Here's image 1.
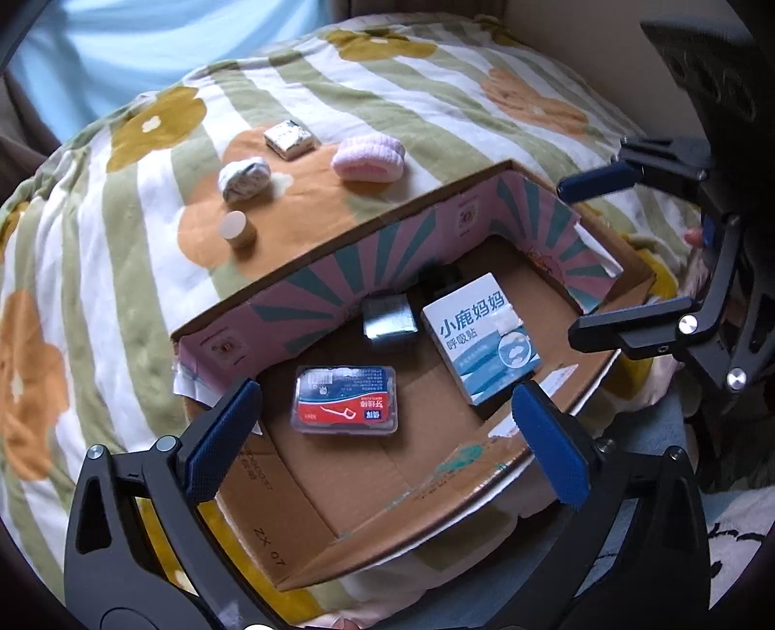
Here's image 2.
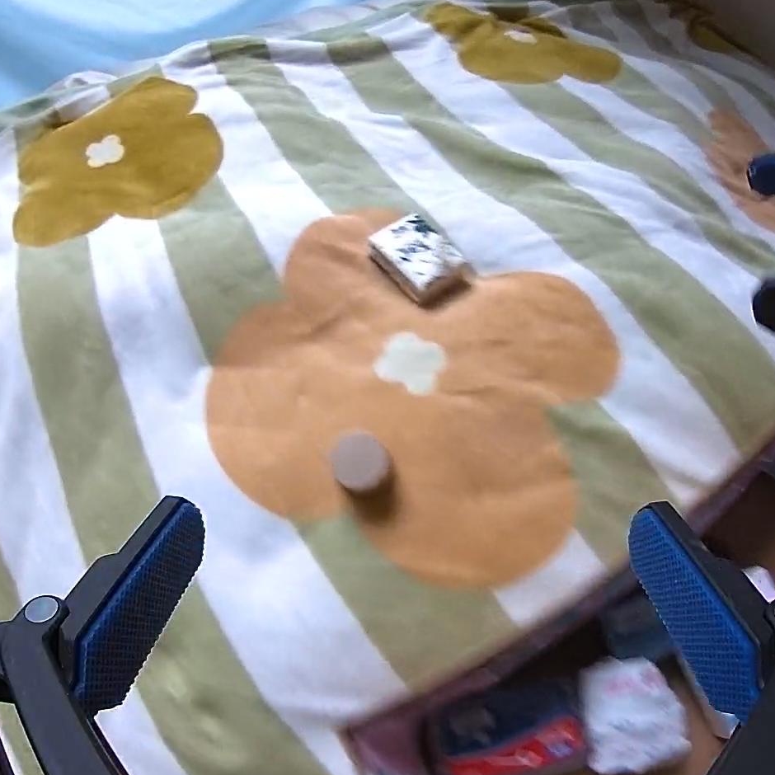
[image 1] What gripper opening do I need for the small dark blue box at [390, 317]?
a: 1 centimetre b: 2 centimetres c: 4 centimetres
c: 4 centimetres
